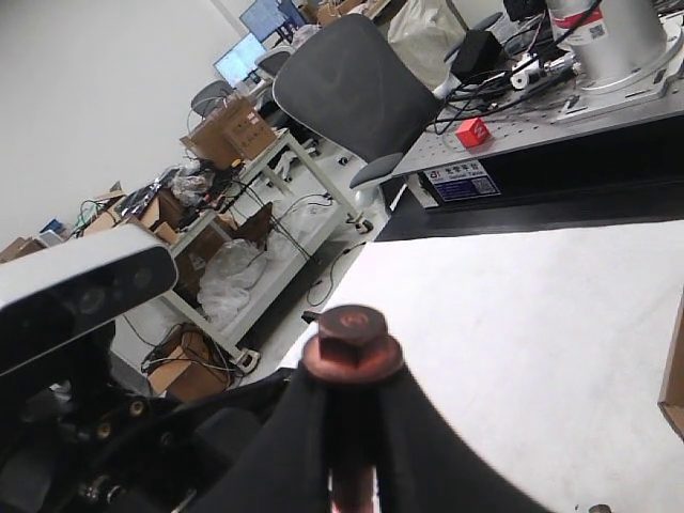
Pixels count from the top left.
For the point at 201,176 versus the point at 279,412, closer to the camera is the point at 279,412.
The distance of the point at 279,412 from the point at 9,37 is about 5.0 m.
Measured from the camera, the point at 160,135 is 4.7 m away.
